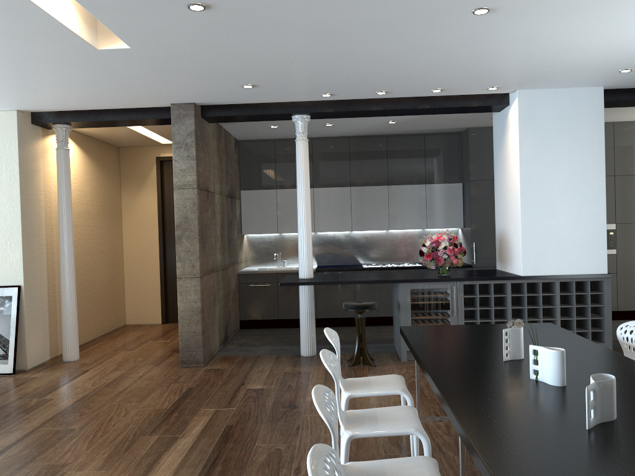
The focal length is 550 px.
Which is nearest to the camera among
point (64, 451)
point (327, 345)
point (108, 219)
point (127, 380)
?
point (64, 451)

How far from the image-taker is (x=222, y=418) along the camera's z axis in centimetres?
451

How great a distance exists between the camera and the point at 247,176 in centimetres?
889

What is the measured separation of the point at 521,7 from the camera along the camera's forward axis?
374 centimetres

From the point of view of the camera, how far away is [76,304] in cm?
683

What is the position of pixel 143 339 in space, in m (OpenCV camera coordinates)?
(-2.53, 1.47, 7.99)

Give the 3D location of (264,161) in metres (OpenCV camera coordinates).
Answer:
(-0.86, -1.24, 8.87)

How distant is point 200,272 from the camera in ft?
20.5

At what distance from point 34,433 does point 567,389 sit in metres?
3.88

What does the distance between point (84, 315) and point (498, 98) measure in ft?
20.3

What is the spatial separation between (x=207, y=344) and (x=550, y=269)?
13.1 ft

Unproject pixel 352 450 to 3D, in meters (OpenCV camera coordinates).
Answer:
(0.24, 1.47, 3.79)

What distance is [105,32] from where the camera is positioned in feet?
14.2

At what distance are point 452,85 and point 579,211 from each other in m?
1.99

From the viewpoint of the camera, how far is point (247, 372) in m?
5.97

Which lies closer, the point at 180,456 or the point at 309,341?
the point at 180,456

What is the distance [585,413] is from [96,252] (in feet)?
24.4

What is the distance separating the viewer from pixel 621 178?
826cm

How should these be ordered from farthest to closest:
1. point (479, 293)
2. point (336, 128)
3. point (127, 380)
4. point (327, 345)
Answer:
1. point (336, 128)
2. point (327, 345)
3. point (479, 293)
4. point (127, 380)

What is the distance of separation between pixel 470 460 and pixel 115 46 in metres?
4.00

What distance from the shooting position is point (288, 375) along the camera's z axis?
5763 mm

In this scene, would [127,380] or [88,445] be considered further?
[127,380]
